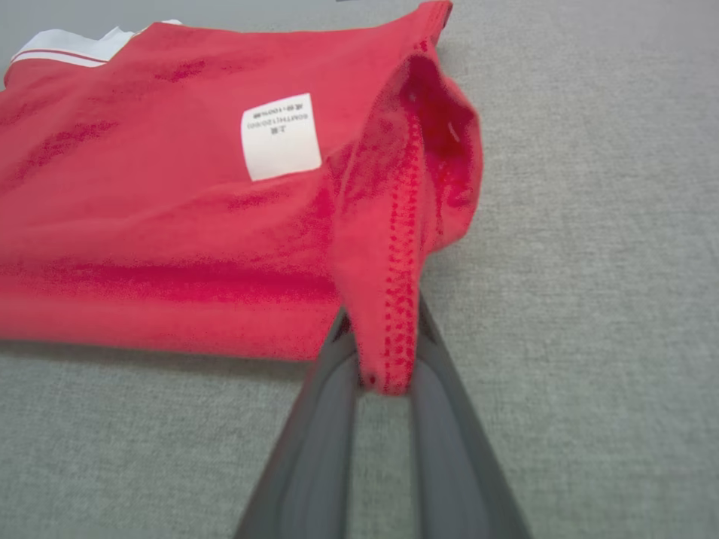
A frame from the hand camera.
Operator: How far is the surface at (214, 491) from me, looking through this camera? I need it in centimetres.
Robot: 11.3 centimetres
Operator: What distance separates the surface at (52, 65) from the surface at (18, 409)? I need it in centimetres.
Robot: 27.4 centimetres
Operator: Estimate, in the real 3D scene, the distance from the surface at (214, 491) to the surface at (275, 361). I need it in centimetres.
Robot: 4.2 centimetres
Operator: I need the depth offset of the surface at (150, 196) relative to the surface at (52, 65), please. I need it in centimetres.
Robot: -10.8 centimetres
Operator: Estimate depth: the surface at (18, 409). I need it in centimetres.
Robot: 14.0 centimetres
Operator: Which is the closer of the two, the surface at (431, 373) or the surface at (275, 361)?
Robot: The surface at (431, 373)
